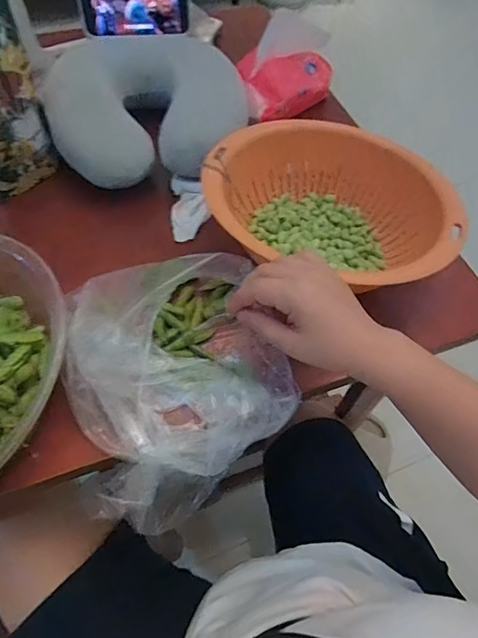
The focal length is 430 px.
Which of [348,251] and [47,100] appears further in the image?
[47,100]

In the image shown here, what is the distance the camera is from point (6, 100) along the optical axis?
496mm

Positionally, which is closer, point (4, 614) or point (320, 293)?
point (320, 293)

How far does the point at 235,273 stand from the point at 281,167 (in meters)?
0.17

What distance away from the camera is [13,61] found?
1.635 feet

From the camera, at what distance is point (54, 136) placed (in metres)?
0.56

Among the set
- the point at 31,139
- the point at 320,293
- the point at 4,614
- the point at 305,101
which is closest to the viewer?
the point at 320,293

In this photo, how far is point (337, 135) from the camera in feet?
1.66

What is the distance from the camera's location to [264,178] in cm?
53.9

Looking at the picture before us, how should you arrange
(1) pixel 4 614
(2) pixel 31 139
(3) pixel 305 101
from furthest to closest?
1. (3) pixel 305 101
2. (2) pixel 31 139
3. (1) pixel 4 614

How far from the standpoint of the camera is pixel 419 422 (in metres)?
0.35

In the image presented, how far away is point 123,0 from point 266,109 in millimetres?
241

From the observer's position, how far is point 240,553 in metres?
0.90

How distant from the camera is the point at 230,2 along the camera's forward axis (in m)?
2.04

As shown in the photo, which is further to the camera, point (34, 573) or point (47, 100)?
point (47, 100)

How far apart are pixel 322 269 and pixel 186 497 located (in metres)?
0.27

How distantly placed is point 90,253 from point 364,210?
0.35 m

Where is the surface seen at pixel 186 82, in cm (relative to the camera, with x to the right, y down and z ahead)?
(-6.7, -30.1, 55.9)

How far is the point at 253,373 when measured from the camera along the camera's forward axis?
1.411ft

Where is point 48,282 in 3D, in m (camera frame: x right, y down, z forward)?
(-0.172, -0.033, 0.392)

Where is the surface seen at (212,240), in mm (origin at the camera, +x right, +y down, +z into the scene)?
(-32, -94, 521)

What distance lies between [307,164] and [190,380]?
0.31 metres

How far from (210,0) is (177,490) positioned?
215.7 centimetres
